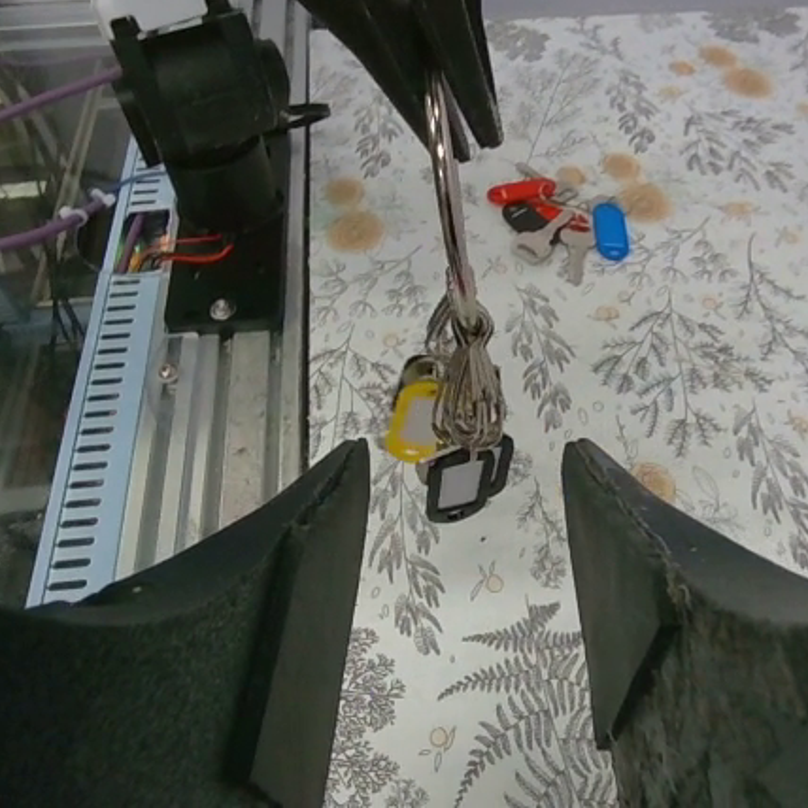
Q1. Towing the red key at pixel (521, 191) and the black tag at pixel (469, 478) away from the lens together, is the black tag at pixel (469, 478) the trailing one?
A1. Yes

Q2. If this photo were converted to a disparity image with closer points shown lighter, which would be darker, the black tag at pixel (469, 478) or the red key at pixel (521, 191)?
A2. The red key

